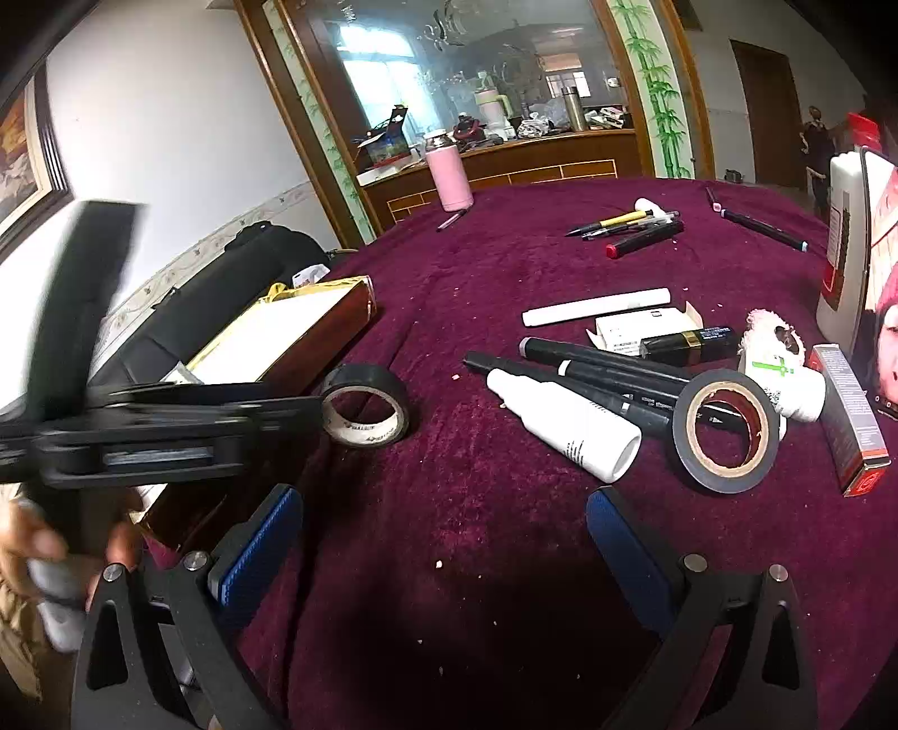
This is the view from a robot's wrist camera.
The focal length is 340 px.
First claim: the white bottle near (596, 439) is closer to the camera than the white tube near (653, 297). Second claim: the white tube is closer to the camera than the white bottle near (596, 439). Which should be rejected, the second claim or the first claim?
the second claim

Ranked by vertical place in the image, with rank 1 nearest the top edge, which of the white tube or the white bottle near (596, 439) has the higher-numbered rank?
the white bottle

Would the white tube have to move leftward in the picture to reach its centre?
yes

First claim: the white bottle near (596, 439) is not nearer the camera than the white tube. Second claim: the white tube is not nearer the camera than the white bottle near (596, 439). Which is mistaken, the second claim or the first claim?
the first claim

